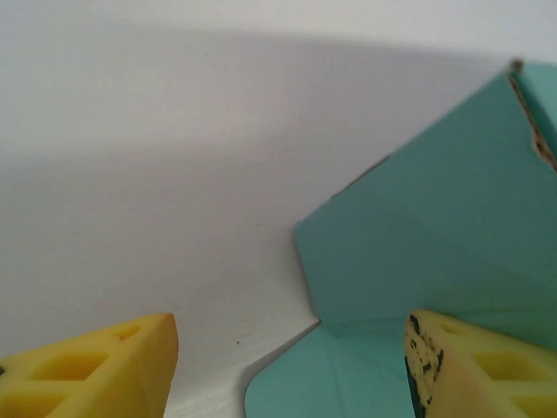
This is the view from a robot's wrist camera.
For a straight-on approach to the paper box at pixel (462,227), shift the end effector 0.035 meters to the right and 0.033 meters up.
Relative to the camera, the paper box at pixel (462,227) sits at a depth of 0.075 meters.
